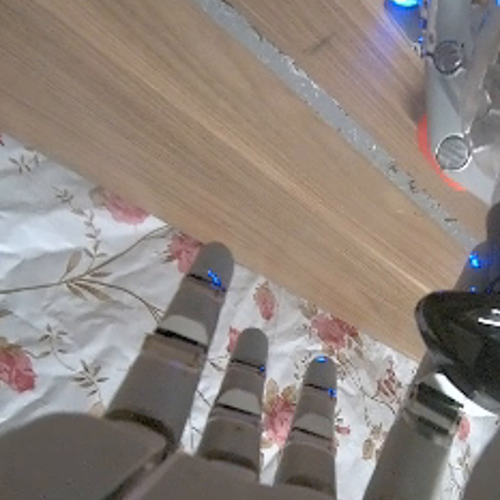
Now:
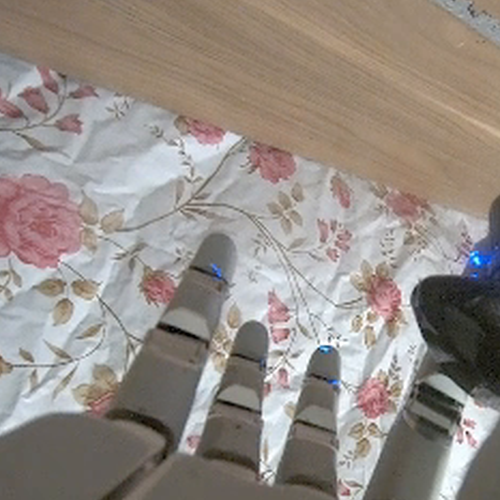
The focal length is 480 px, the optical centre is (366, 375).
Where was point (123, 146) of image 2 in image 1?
[15, 202]
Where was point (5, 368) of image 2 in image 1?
out of view
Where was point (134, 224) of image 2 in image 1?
[2, 286]
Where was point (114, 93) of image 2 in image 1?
[25, 146]
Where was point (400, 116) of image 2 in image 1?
[335, 253]
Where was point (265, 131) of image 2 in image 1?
[192, 227]
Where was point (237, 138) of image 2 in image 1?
[160, 224]
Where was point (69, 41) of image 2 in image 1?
out of view
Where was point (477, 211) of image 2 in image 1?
[406, 351]
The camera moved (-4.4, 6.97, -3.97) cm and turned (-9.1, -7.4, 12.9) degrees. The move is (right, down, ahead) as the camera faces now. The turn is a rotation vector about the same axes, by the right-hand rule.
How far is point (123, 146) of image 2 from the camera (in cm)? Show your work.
Match in image 1: (15, 202)
Lens distortion: small, but non-square pixels can throw off triangulation
Estimated depth ~ 49.0 cm
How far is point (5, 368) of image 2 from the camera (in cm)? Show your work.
Match in image 1: out of view, so can't triangulate
Estimated depth ~ 41.0 cm
